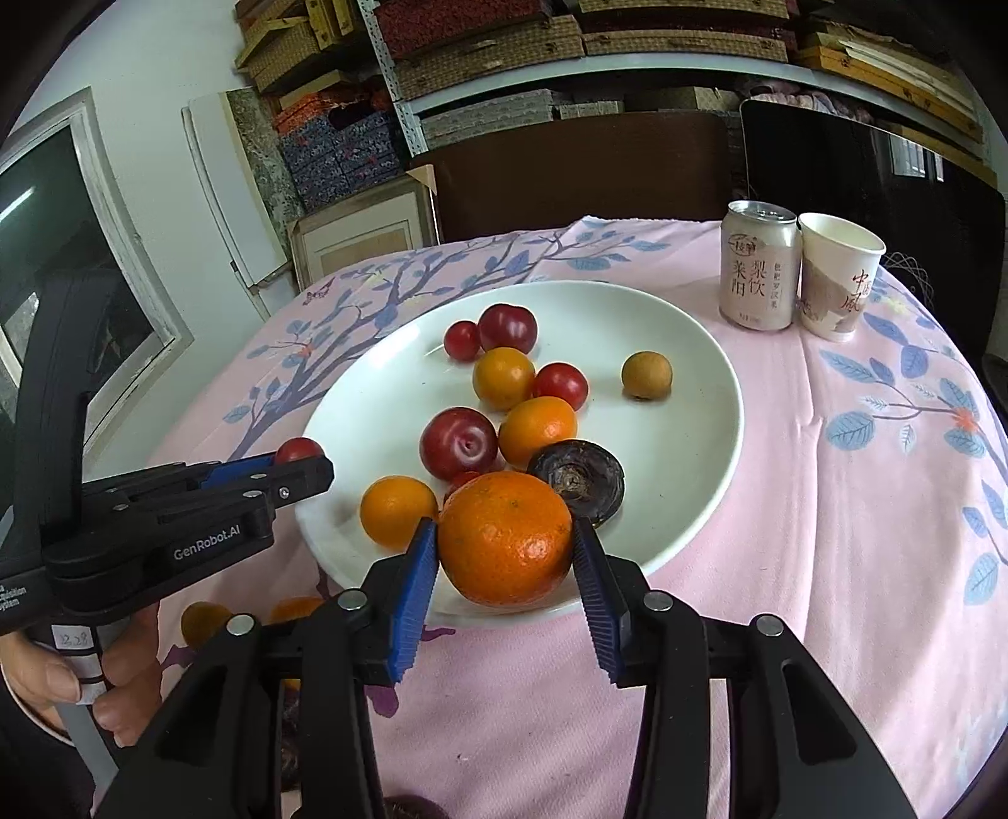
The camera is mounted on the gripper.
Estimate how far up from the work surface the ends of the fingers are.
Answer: 49 millimetres
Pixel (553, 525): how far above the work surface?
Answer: 63 millimetres
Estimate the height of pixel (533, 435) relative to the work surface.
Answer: 33 millimetres
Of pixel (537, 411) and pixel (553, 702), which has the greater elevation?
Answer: Pixel (537, 411)
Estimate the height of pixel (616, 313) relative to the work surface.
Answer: 19 millimetres
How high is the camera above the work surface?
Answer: 164 millimetres
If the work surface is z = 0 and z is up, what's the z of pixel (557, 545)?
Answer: 61 millimetres
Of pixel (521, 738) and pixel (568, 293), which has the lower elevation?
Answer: Pixel (521, 738)
